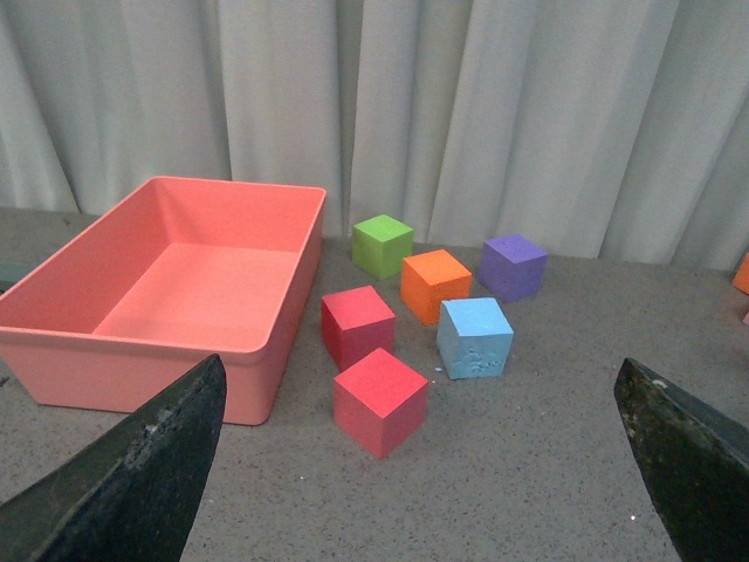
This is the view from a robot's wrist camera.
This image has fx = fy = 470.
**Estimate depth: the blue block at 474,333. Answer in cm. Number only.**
45.9

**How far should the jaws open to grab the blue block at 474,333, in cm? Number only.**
8.3

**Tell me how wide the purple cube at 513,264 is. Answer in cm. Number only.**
7.9

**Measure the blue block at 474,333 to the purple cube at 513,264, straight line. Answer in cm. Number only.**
15.6

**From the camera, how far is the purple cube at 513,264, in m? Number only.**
0.576

